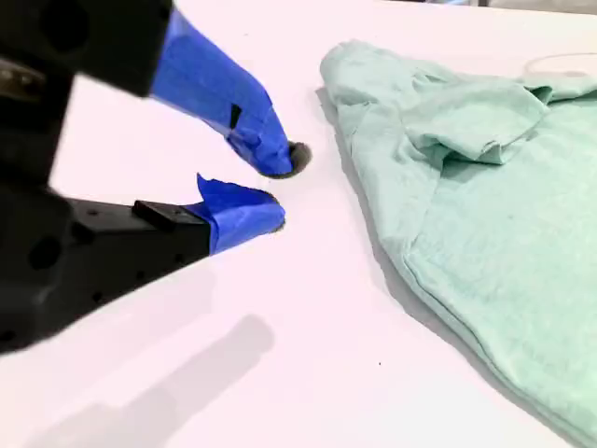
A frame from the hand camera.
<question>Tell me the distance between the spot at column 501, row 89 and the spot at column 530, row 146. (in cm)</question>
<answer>3</answer>
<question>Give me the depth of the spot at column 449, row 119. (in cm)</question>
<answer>16</answer>
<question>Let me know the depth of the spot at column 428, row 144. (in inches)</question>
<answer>6</answer>
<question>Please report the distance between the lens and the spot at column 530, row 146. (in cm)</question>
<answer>15</answer>
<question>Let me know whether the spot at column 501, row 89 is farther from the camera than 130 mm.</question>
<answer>yes</answer>
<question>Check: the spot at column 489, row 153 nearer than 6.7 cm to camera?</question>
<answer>no</answer>
